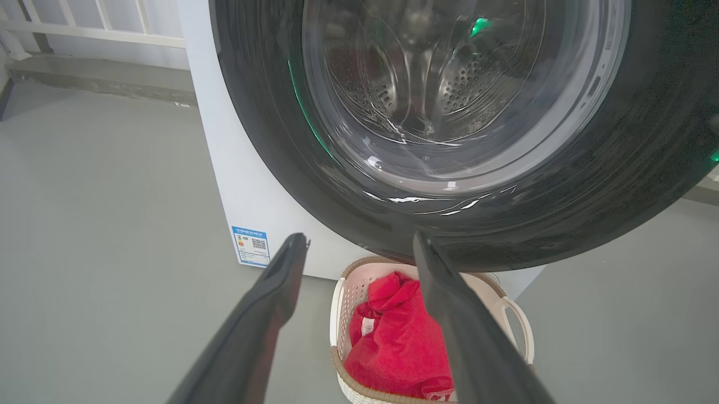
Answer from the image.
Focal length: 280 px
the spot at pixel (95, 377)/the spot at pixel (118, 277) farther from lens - The spot at pixel (118, 277).
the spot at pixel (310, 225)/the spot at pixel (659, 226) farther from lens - The spot at pixel (659, 226).
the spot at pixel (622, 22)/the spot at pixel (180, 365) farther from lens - The spot at pixel (180, 365).
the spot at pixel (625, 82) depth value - 28.5 cm.
